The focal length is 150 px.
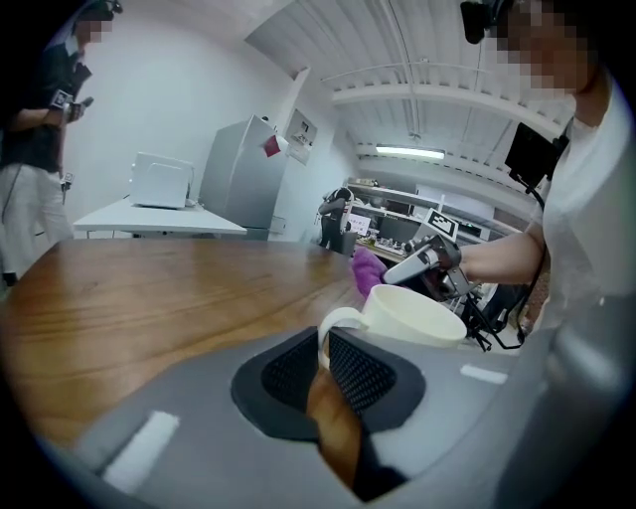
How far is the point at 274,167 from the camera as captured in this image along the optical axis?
3.871ft

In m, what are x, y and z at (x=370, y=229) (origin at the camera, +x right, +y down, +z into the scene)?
(0.955, -0.478, 2.836)

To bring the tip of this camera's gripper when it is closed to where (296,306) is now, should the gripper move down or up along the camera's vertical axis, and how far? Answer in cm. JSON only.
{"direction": "down", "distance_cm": 2.8}

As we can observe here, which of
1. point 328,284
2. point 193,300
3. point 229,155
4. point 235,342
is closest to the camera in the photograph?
point 235,342

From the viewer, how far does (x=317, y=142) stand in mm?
1888

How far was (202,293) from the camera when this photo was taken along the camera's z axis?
0.570ft

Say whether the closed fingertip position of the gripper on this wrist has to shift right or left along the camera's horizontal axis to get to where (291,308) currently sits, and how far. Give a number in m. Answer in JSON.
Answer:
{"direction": "left", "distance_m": 0.052}

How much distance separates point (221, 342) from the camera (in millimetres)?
116

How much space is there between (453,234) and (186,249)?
57.1cm

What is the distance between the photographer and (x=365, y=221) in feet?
9.267

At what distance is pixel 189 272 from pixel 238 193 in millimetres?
995

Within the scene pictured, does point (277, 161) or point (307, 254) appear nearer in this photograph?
point (307, 254)

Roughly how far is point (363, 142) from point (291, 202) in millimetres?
2443

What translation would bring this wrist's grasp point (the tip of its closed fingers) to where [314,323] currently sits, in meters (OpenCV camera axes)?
(-0.017, 0.042, 0.083)

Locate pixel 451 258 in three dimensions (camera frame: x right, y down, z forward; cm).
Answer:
(21.5, 0.9, 20.2)

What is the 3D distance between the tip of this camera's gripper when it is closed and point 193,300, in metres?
0.179

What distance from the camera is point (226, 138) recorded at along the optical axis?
0.921 m

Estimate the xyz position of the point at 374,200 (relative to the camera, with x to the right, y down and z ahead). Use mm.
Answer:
(1325, -1340, 3536)

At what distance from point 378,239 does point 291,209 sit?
1.519 meters

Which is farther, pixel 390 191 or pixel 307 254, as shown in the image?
pixel 390 191

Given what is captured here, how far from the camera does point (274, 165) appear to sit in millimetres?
1167

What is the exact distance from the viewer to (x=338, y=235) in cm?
149.2

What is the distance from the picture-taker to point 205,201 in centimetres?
106.1

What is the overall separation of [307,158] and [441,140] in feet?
7.874

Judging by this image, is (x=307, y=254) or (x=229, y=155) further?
(x=229, y=155)

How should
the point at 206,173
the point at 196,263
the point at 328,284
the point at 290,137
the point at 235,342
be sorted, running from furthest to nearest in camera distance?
the point at 290,137 > the point at 206,173 > the point at 328,284 > the point at 196,263 > the point at 235,342

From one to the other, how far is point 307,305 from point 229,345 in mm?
133
